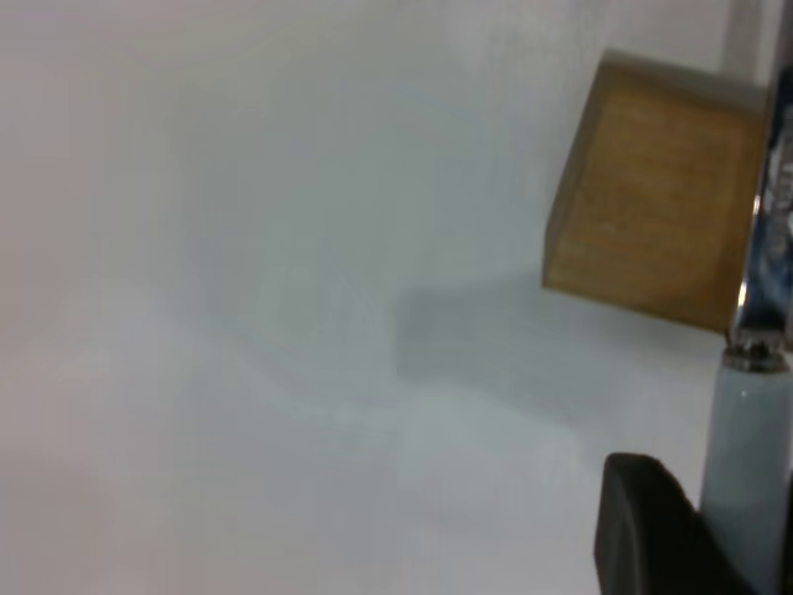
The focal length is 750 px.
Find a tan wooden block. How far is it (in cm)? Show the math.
Pixel: (648, 232)
Edges: (629, 307), (687, 89)
Span in the image = sqrt((687 - 629)**2 + (307 - 89)**2) = 226 px
True span ~ 3.6 cm
Depth = focal length * true span / span in the image = 750 * 3.6 / 226 = 11.9 cm
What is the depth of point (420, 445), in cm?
18.8
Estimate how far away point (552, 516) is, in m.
0.189
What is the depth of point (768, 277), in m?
0.106
